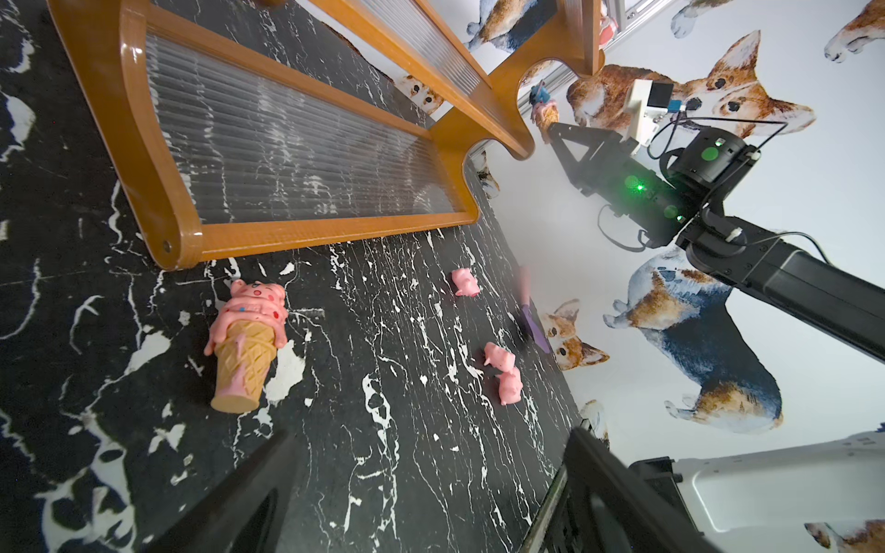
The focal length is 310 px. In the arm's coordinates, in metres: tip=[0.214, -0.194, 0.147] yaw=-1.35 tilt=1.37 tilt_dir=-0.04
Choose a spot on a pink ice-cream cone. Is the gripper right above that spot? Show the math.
Pink ice-cream cone: pixel (246, 344)
Spot straight below the gripper: (224, 504)
Offset right in the image ≈ -0.031 m (as if seen from straight overhead; perspective puts the point's pixel right of the landing spot)
Offset up in the image ≈ 0.059 m
Image right, in the arm's axes = (cos(yaw), sin(yaw)) = (cos(-1.35), sin(-1.35)) = (0.219, -0.976)
Image up, in the arm's axes = (-sin(yaw), cos(yaw)) = (0.976, 0.219)
Move = offset right × image right + offset up × image up = -0.031 × (0.219, -0.976) + 0.059 × (0.976, 0.219) = (0.051, 0.043) m
Goal = tip + move = (0.214, -0.194) + (0.051, 0.043) = (0.265, -0.151) m
Length of the move = √(0.051² + 0.043²) = 0.067 m
Lined up (within 0.02 m)? 0.067 ≥ 0.02, so no
